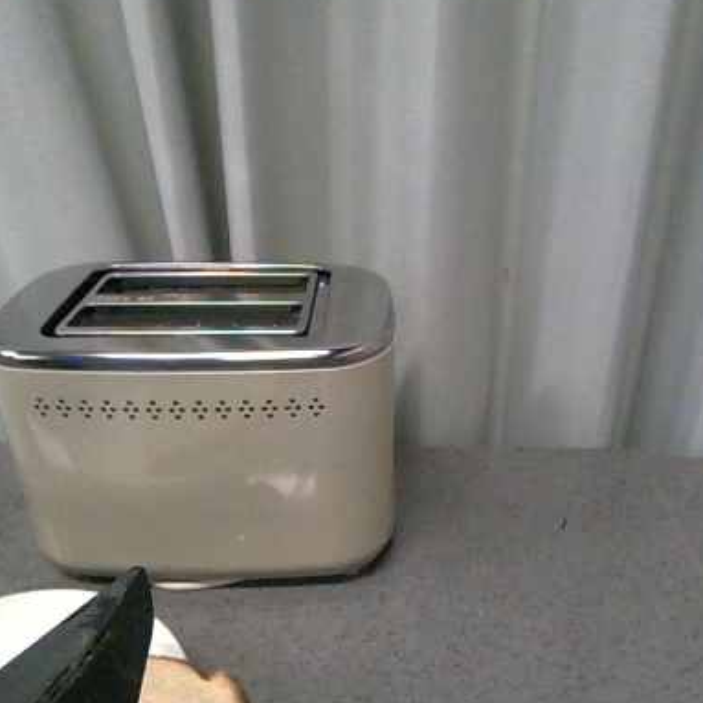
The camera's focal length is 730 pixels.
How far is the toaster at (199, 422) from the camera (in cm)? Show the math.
Real size ≈ 23.6 cm
Opposite edges: (2, 422), (393, 422)
Size in the image = 393 - 2 = 391 px
Depth = focal length · real size / size in the image = 730 · 23.6 / 391 = 44.1 cm
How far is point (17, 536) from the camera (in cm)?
55.0
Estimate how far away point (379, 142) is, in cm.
56.5
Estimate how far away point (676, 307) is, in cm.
62.8
